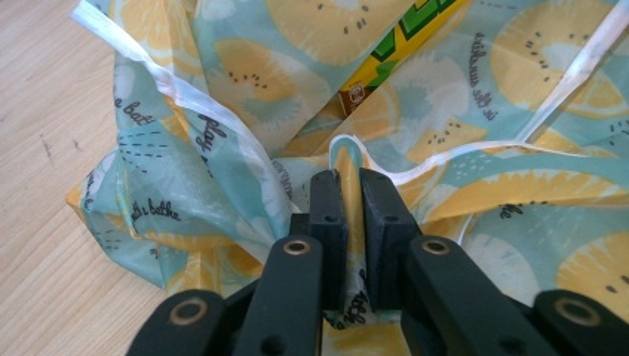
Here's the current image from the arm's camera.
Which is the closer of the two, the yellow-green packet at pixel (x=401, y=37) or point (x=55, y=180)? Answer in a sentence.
In the depth comparison of the yellow-green packet at pixel (x=401, y=37) and point (x=55, y=180), the closer one is the yellow-green packet at pixel (x=401, y=37).
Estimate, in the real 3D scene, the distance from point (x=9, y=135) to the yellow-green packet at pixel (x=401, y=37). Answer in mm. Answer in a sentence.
Taking depth into account, point (x=9, y=135) and the yellow-green packet at pixel (x=401, y=37) are 309 millimetres apart.
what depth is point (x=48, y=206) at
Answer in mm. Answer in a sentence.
Seen from the camera, point (x=48, y=206) lies at a depth of 214 millimetres.
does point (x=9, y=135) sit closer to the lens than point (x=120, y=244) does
No
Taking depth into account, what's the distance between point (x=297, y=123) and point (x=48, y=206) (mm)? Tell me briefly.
Point (x=297, y=123) and point (x=48, y=206) are 188 millimetres apart.
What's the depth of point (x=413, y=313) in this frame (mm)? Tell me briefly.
The distance from the camera to point (x=413, y=313) is 68 millimetres.
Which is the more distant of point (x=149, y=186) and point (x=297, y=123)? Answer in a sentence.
Measured from the camera, the farther of point (x=149, y=186) and point (x=297, y=123) is point (x=297, y=123).
